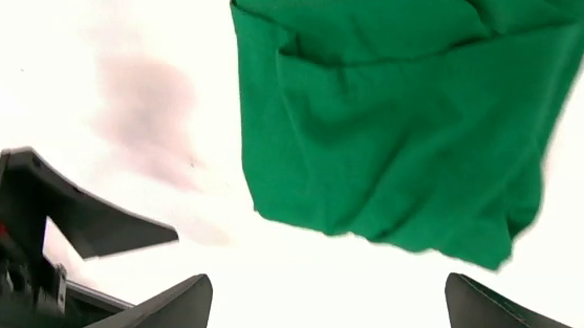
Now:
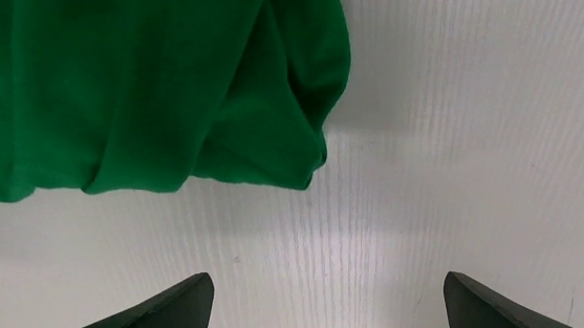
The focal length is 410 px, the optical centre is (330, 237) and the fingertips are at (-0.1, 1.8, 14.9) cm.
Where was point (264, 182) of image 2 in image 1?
[472, 261]
